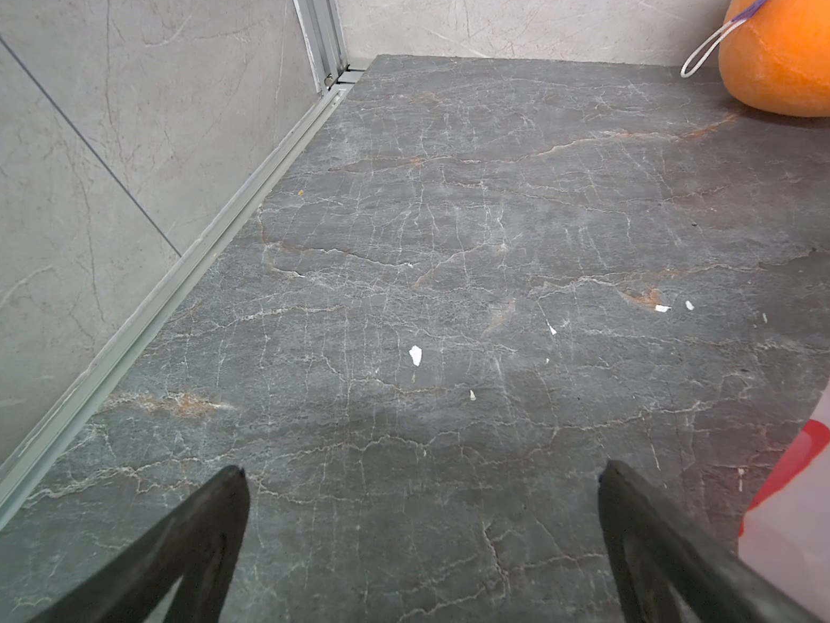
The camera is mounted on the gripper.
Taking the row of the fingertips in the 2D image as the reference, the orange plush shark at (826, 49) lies above it.
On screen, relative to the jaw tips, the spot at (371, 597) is lower.
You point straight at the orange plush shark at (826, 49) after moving 24.7 centimetres to the right and 11.3 centimetres up.
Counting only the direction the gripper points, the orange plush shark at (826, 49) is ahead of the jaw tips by 19.4 centimetres.
